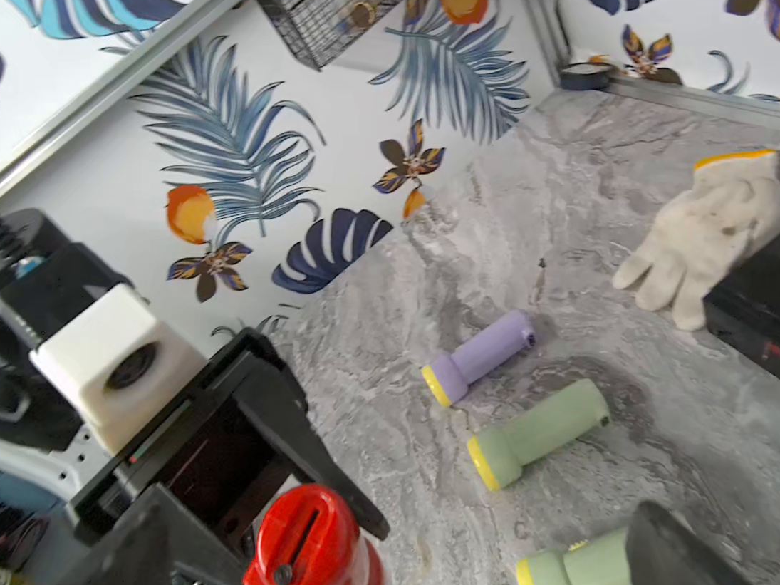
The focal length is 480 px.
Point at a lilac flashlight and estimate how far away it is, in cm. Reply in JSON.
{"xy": [453, 370], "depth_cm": 48.9}
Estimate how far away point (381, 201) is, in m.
0.828
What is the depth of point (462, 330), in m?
0.569
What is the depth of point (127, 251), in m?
0.696
